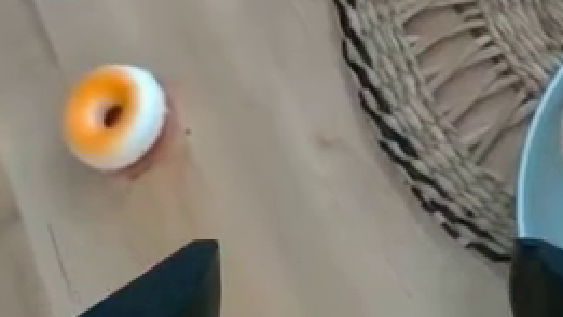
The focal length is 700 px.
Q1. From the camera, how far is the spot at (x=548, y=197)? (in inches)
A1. 9.5

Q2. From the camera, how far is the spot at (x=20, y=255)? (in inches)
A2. 13.2

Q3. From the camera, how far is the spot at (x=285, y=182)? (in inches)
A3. 11.9

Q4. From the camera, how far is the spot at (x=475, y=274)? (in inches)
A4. 10.4

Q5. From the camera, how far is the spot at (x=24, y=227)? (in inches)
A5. 13.3

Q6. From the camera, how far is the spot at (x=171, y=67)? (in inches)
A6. 13.4

